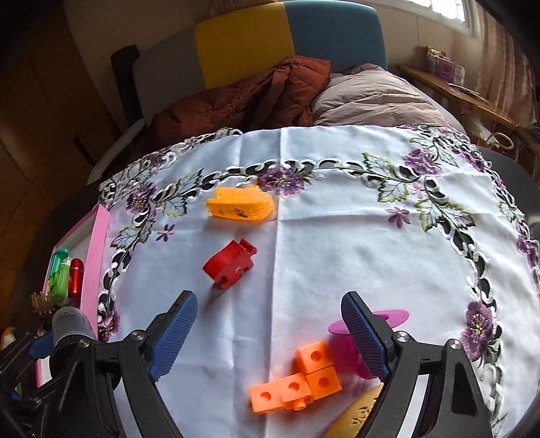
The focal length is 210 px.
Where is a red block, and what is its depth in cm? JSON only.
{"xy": [225, 268], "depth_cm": 16.0}
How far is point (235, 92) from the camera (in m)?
0.539
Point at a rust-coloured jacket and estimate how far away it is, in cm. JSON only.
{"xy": [276, 98], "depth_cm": 46.3}
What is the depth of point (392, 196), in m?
0.208
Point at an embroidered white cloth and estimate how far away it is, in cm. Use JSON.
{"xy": [402, 216], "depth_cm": 18.7}
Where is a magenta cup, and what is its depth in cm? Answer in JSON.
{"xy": [347, 359], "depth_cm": 12.8}
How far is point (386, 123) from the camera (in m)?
0.341
